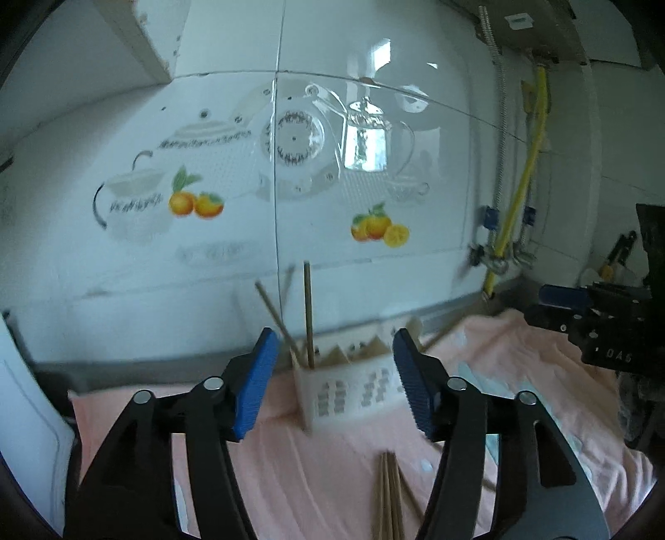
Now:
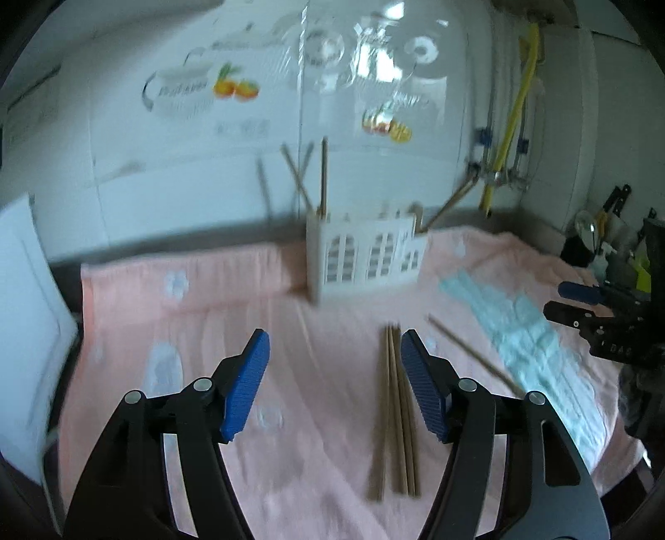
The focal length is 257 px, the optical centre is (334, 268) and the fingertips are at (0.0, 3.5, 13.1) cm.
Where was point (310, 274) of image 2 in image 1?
[300, 405]
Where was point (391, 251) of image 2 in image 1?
[386, 381]
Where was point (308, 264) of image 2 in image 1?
[298, 395]
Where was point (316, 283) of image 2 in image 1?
[307, 416]
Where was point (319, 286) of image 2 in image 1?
[311, 419]
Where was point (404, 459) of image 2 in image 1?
out of view
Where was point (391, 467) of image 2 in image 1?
out of view
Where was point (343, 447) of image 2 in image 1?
out of view
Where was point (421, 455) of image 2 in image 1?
out of view
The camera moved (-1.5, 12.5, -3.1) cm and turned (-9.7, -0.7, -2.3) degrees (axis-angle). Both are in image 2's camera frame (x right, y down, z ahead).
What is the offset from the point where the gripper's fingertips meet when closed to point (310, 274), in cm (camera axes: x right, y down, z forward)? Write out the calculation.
In image 1: (300, 405)
Lens distortion: too large to triangulate
Estimated depth ≈ 38.0 cm
Right of the camera = (x − centre x) × depth ÷ focal length = (310 − 334) × 38.0 ÷ 257 = -3.5 cm
Down from the camera = (y − centre y) × depth ÷ focal length = (274 − 268) × 38.0 ÷ 257 = 0.9 cm
From the fingertips = (right, down, depth) − fingertips = (-3.5, 0.9, 38.0) − (0.0, 3.5, 13.1) = (-3.5, -2.6, 24.9) cm
Would closing now pinch that exact spot? no
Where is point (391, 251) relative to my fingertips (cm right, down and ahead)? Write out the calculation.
In image 1: (386, 381)
Lens distortion: too large to triangulate
Estimated depth ≈ 37.0 cm
Right of the camera = (x − centre x) × depth ÷ focal length = (391 − 334) × 37.0 ÷ 257 = 8.2 cm
Down from the camera = (y − centre y) × depth ÷ focal length = (251 − 268) × 37.0 ÷ 257 = -2.4 cm
From the fingertips = (right, down, depth) − fingertips = (8.2, -2.4, 37.0) − (0.0, 3.5, 13.1) = (8.2, -5.9, 23.9) cm
Would closing now pinch that exact spot? no
